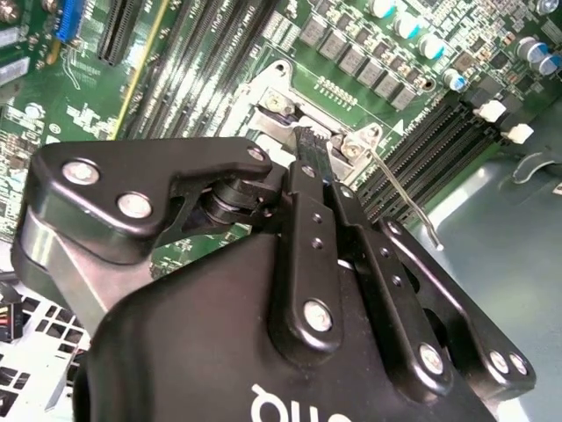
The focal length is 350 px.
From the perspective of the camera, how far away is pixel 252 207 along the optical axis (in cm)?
11.9

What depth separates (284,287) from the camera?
7.2 cm

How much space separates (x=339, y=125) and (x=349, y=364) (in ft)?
0.419

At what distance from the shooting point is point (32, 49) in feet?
0.431

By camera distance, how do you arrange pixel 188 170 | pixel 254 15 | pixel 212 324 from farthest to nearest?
pixel 254 15 > pixel 188 170 > pixel 212 324

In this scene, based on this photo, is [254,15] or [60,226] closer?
[60,226]

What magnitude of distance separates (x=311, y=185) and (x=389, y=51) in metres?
0.083

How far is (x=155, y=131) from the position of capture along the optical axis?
177 mm

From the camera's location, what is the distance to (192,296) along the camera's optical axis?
0.066m

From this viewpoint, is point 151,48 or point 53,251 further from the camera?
point 151,48

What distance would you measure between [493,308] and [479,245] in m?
0.034

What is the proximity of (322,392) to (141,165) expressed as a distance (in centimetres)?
6.4

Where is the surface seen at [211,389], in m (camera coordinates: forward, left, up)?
(0.054, 0.011, -0.028)

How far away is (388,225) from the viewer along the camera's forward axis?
12.7 centimetres

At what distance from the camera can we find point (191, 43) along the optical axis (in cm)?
15.3

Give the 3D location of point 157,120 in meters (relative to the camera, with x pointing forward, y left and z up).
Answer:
(0.173, 0.061, 0.045)

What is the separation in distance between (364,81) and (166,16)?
9.1 cm

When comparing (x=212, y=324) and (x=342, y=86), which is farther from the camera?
(x=342, y=86)

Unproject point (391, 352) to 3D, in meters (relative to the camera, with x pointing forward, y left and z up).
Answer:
(0.074, -0.024, -0.031)

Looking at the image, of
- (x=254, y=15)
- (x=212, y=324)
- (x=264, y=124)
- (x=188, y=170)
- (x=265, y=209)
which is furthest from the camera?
(x=264, y=124)

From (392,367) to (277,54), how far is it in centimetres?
13.6

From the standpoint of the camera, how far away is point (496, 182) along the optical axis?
185 mm

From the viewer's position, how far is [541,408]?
4.91 inches
